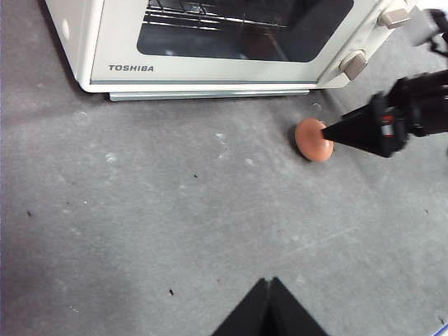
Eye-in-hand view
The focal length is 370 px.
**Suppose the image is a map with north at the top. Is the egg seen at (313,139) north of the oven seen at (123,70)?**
No

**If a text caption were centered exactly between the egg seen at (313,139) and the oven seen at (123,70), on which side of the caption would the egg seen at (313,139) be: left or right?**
Right

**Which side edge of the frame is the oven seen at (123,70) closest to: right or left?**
Left

